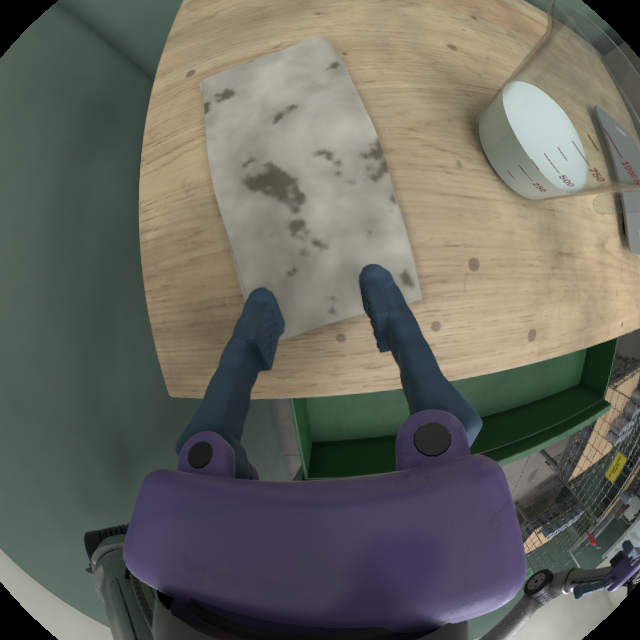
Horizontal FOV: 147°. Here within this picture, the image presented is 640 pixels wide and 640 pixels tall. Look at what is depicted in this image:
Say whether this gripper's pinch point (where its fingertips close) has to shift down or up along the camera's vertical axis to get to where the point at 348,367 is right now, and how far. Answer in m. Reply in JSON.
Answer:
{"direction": "down", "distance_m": 0.047}

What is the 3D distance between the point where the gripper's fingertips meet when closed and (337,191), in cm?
8.6

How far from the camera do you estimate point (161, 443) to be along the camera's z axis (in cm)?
38.8

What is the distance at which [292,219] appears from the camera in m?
0.167

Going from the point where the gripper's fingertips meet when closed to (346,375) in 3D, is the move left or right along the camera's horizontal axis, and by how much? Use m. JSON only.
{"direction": "right", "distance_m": 0.021}

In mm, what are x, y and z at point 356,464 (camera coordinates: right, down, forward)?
(53, 210, 318)

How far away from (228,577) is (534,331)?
0.878 feet

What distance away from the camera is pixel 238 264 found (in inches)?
6.84

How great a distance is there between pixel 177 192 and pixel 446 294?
0.768 feet

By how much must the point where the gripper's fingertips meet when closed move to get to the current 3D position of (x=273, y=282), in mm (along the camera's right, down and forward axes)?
(-34, -16, 42)

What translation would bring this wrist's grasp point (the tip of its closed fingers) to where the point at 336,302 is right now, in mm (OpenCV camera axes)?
(12, -2, 40)

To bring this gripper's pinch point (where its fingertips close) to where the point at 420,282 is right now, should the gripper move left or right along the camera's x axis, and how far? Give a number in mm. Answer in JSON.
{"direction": "right", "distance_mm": 75}

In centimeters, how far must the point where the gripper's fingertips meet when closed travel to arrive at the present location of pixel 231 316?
8.6

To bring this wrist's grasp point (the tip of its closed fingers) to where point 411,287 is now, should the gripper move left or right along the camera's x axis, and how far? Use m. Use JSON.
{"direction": "right", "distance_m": 0.065}

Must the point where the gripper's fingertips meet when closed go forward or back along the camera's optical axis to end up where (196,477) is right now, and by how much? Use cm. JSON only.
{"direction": "back", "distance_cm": 9.0}

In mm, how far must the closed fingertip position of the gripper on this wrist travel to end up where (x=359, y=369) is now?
79

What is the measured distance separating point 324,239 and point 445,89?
189 millimetres

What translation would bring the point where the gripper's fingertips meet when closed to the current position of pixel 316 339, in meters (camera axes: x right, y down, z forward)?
(-0.002, 0.025, 0.051)

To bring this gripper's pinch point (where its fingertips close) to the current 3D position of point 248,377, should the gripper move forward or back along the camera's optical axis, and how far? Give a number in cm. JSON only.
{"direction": "back", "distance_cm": 3.3}

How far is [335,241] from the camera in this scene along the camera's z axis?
0.553 ft
